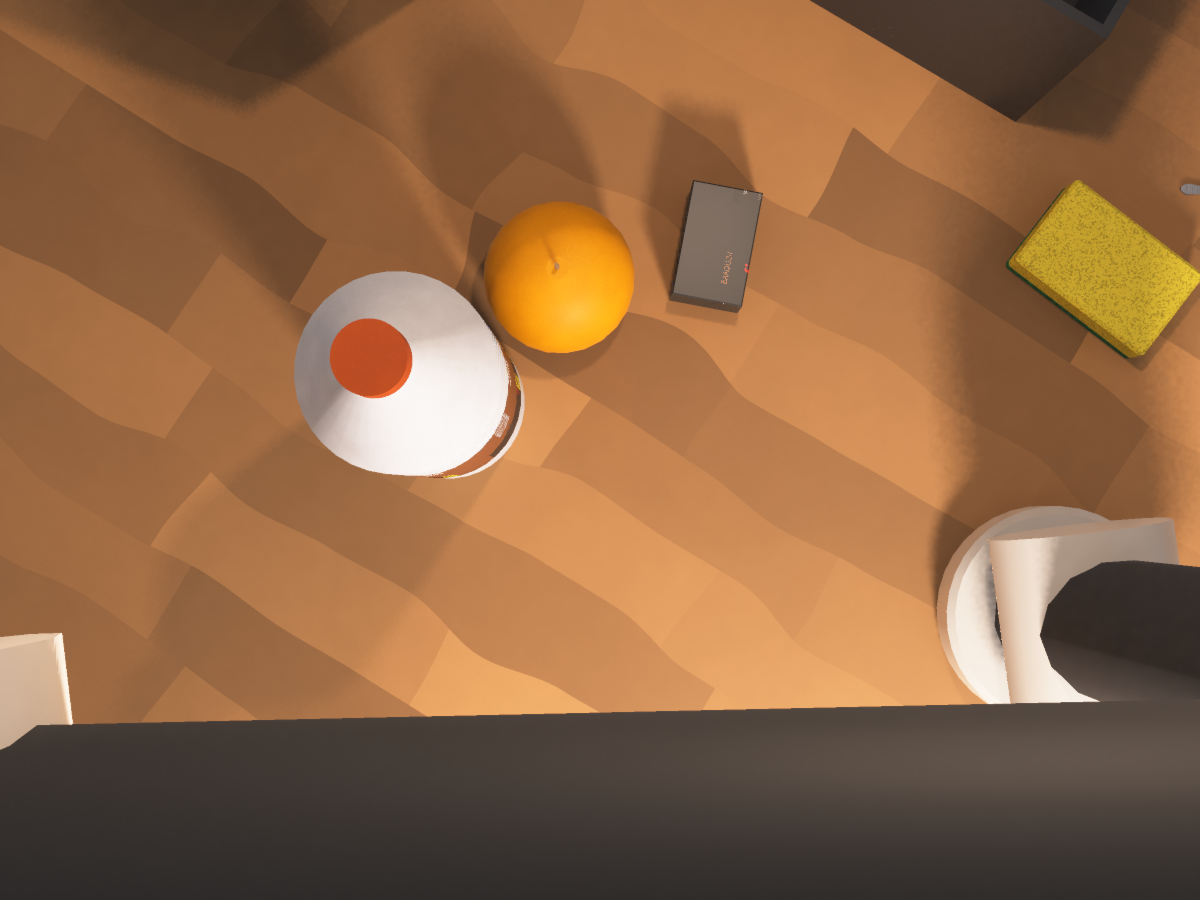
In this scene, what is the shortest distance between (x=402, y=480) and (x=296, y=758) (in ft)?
2.01

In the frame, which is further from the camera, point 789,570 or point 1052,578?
point 789,570

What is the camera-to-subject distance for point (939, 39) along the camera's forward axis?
87.7 centimetres

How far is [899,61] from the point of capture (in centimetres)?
93.1

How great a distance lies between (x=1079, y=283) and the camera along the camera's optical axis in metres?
0.90

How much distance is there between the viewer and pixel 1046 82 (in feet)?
2.79

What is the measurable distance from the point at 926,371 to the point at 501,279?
254 mm

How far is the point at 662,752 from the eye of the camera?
0.30 metres

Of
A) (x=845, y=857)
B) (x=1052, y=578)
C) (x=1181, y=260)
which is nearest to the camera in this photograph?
(x=845, y=857)

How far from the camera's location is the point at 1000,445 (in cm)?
92.5

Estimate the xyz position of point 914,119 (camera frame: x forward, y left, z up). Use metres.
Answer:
(0.930, -0.182, 0.191)

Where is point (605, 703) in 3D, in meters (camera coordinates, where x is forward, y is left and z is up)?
(0.922, -0.003, -0.146)

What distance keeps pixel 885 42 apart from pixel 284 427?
1.352 ft

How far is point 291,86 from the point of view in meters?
0.93

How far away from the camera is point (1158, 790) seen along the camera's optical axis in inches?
10.87

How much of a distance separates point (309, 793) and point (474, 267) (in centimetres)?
64.4

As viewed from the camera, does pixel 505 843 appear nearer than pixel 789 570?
Yes

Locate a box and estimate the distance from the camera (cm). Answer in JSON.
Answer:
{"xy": [716, 246], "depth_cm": 89.5}
